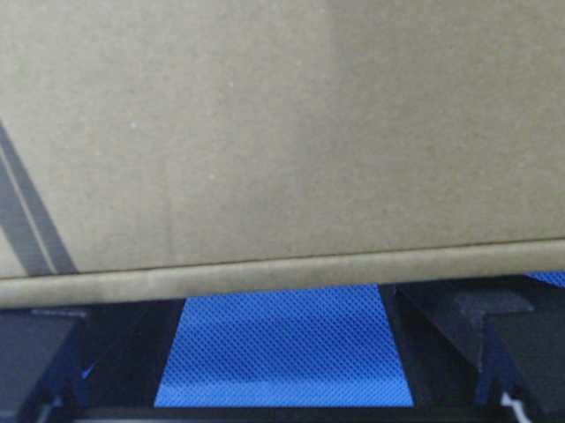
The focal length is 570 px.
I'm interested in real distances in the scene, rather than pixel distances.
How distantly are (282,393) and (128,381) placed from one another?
7.8cm

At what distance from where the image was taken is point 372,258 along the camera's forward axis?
0.300 feet

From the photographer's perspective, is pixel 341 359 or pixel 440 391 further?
pixel 341 359

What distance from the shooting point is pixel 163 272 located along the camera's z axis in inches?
3.68

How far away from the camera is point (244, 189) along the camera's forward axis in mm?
87

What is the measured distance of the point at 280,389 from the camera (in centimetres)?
18.5

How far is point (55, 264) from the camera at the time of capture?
0.094 meters

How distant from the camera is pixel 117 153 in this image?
84 mm

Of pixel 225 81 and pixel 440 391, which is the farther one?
pixel 440 391

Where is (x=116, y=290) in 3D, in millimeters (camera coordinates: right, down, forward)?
(-27, 12, 94)

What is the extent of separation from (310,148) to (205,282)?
0.093 ft

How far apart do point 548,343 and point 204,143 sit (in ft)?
0.191

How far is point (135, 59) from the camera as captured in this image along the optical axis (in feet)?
0.254

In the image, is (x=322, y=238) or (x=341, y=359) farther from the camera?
(x=341, y=359)

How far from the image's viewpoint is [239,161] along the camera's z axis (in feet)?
0.278

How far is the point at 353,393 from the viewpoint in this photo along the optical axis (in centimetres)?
18.6

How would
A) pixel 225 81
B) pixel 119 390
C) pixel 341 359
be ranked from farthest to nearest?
pixel 341 359, pixel 119 390, pixel 225 81

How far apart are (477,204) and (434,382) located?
0.049 meters

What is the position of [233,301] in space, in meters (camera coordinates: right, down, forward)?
(-0.014, 0.026, 0.179)

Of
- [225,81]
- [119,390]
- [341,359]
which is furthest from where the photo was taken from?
[341,359]

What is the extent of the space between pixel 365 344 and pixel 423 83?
12.0 cm

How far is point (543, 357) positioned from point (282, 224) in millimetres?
42

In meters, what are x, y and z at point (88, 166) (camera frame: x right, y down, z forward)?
(-0.028, -0.008, 0.085)
